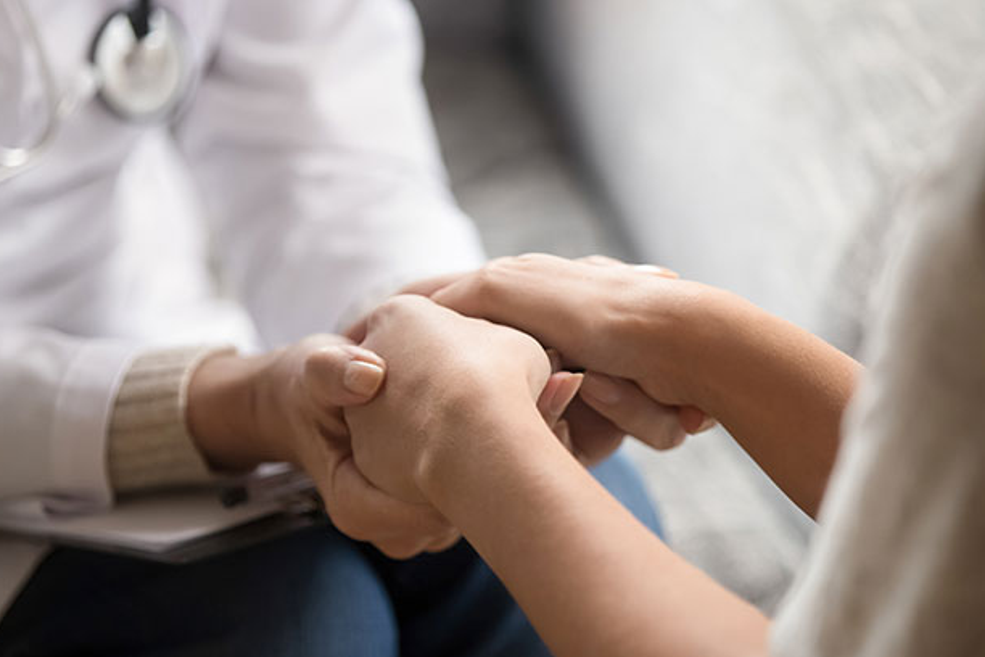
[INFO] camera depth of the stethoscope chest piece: 88.2cm
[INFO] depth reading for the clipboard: 81.5cm
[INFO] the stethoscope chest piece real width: 5.1cm
